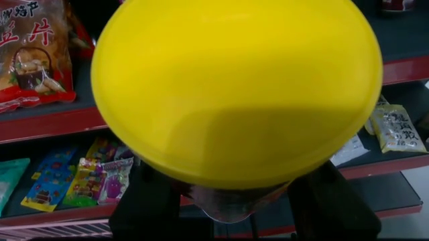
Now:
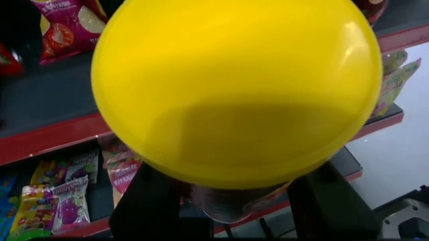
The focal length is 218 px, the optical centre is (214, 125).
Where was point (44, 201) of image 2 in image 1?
[95, 173]
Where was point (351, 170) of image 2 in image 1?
[408, 203]
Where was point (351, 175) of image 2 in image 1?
[405, 209]
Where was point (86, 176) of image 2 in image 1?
[131, 158]
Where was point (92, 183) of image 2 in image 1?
[135, 165]
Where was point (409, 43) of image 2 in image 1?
out of view
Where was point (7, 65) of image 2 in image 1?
[87, 49]
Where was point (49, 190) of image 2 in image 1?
[100, 165]
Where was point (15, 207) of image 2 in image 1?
[72, 174]
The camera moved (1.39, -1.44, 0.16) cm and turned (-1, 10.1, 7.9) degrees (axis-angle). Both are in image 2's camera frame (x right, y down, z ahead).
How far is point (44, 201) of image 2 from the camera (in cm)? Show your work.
In image 1: (95, 173)
Lens distortion: small
Corrected for the turn = (95, 173) rotated by (1, -10.1, -7.9) degrees = (49, 195)
Disparity in y = 195 - 201 = -6 px, too small to triangulate
Depth by eye: about 66.6 cm
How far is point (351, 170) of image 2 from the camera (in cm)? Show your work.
In image 1: (408, 203)
Lens distortion: small
Corrected for the turn = (408, 203) rotated by (1, -10.1, -7.9) degrees = (354, 168)
Disparity in x = 354 - 351 = 3 px, too small to triangulate
Depth by eye: about 111.9 cm
